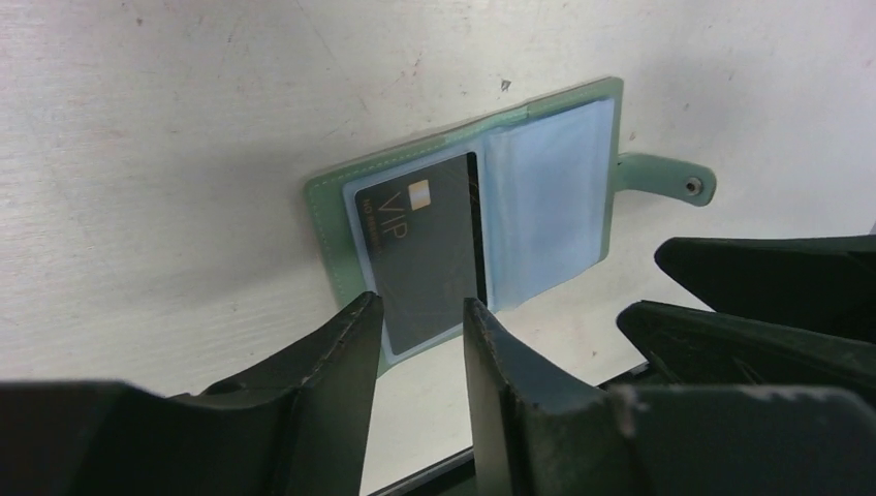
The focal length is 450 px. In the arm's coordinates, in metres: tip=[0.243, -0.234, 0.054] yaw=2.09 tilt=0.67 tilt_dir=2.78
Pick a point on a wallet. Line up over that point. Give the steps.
Wallet: pixel (461, 216)
Going straight down, the gripper lands at: (369, 253)
Offset right in the image ≈ 0.043 m
Offset up in the image ≈ 0.007 m
Image right, in the arm's axes = (cos(yaw), sin(yaw)) = (cos(2.09), sin(2.09)) = (-0.496, 0.868)
Image up, in the arm's axes = (-sin(yaw), cos(yaw)) = (-0.868, -0.496)
Move = offset right · image right + offset up · image up = 0.043 · (-0.496, 0.868) + 0.007 · (-0.868, -0.496) = (-0.027, 0.034) m
Goal = tip + move = (0.243, -0.234) + (-0.027, 0.034) = (0.216, -0.200) m
Length of the move = √((-0.027)² + 0.034²) = 0.043 m
Lined up already (within 0.02 m)? 0.043 ≥ 0.02, so no
